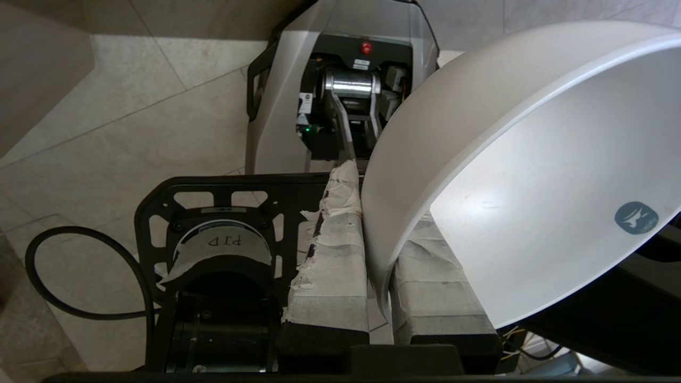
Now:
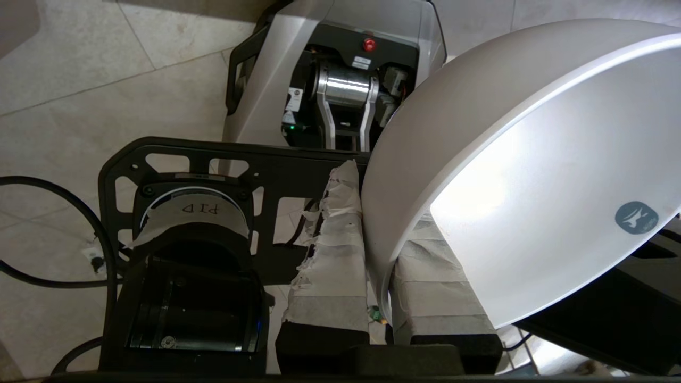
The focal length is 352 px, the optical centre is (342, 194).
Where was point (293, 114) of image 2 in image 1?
[306, 115]
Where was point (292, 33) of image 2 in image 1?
[297, 45]
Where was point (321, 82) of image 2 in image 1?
[328, 85]
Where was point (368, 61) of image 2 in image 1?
[367, 63]
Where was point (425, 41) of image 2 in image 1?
[417, 39]
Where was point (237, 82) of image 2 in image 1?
[255, 93]
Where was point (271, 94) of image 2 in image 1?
[284, 102]
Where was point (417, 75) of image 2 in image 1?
[413, 71]
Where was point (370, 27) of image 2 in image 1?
[365, 33]
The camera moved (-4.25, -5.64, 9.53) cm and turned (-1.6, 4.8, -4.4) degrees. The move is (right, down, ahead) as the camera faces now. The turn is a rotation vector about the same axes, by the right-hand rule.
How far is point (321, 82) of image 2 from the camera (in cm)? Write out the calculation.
In image 1: (328, 85)
Lens distortion: small
With the camera's turn undone = (328, 85) rotated by (1.6, -4.8, 4.4) degrees = (307, 72)
Disparity in x = 307 - 321 = -14 px
Pixels from centre = 307 - 342 = -35 px
Depth = (focal length · move right - pixels from centre · move ahead) / disparity = (352 · (-4.25) - (-35) · 9.53) / (-14) = (-1496 - (-333.55)) / (-14) = -1162.45 / (-14) = 83.0 cm
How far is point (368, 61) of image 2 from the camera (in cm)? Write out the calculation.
In image 1: (367, 63)
Lens distortion: small
With the camera's turn undone = (367, 63) rotated by (1.6, -4.8, 4.4) degrees = (348, 53)
Disparity in x = 348 - 368 = -20 px
Pixels from centre = 348 - 342 = 6 px
Depth = (focal length · move right - pixels from centre · move ahead) / disparity = (352 · (-4.25) - 6 · 9.53) / (-20) = (-1496 - 57.18) / (-20) = -1553.18 / (-20) = 77.7 cm
